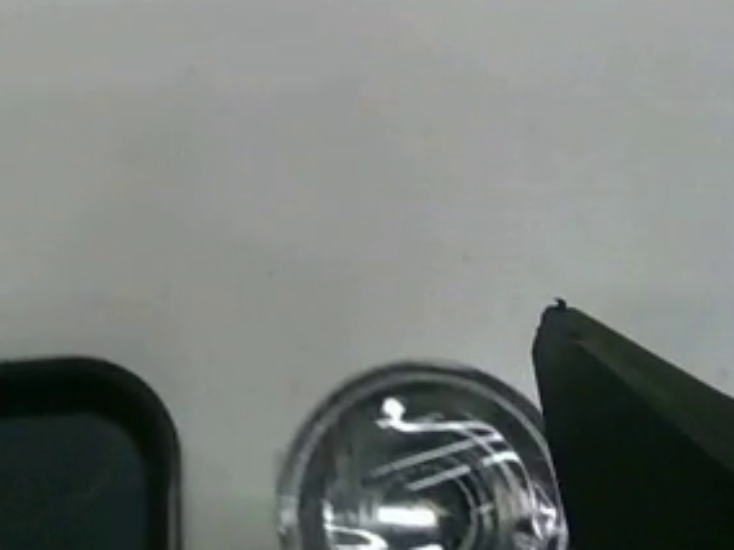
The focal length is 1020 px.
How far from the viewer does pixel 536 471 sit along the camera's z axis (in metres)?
0.216

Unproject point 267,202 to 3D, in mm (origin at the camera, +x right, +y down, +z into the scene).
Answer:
(-38, -28, 384)

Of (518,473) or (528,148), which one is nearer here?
(518,473)

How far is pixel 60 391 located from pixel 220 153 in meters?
0.110

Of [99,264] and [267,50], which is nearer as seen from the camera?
[99,264]

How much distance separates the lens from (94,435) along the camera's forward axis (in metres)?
0.355

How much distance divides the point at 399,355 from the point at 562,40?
14.4 cm

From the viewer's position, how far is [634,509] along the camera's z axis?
0.112m

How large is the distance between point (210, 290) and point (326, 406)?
0.158 metres

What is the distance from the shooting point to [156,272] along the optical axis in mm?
375

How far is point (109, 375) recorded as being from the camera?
337 mm

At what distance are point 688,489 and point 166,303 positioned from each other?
0.293 m

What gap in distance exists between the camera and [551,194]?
38.2cm

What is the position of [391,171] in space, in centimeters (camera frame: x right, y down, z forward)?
(0.9, -4.0, 38.7)

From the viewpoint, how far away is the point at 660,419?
10.4 cm

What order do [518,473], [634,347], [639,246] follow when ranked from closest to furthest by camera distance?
1. [634,347]
2. [518,473]
3. [639,246]

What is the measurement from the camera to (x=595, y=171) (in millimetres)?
385

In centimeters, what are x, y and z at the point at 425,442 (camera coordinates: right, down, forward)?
(1.2, 3.5, 21.8)

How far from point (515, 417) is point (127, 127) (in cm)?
23.4

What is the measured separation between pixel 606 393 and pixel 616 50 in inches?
12.11

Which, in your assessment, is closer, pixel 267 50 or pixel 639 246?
pixel 639 246

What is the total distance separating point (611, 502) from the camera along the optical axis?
12.0cm

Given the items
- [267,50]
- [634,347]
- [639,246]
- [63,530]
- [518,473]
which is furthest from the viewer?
[267,50]
